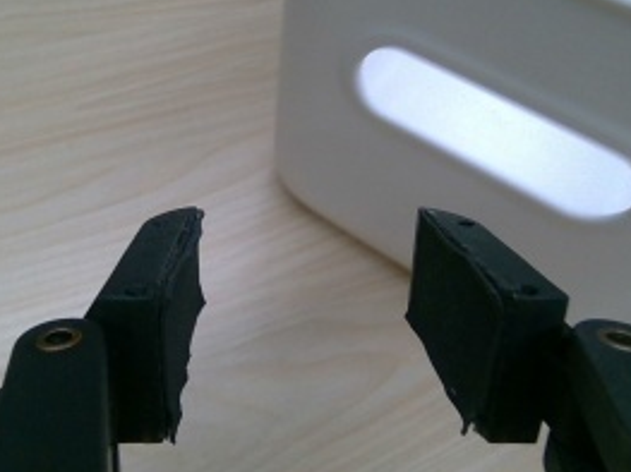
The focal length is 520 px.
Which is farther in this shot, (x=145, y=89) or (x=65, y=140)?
(x=145, y=89)

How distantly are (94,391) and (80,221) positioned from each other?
19.4 centimetres

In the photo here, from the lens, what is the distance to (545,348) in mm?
78

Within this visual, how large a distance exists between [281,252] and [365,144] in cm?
6.9

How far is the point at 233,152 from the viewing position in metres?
0.267

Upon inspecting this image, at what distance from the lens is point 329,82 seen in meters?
0.184

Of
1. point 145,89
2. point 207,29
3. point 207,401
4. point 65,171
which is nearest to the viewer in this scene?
point 207,401

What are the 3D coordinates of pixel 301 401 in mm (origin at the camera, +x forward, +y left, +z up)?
(204, 6, -64)

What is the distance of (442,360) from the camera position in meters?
0.095

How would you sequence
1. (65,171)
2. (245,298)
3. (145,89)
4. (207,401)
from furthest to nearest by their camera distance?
(145,89)
(65,171)
(245,298)
(207,401)

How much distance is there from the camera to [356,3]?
155 millimetres

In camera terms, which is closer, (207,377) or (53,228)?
(207,377)

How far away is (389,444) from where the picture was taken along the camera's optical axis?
201mm

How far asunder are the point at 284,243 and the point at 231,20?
0.168m

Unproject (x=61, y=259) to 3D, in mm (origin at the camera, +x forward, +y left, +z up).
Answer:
(221, 113, -11)

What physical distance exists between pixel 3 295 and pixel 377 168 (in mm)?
164

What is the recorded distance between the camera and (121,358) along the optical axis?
75 mm

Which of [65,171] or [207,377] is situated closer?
[207,377]

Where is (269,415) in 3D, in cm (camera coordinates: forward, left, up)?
(20.0, 1.8, -6.9)

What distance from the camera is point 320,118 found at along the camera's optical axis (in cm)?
20.1

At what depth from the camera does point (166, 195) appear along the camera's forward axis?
247mm

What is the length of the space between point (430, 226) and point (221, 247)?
0.152 metres

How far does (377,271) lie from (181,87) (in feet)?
0.498
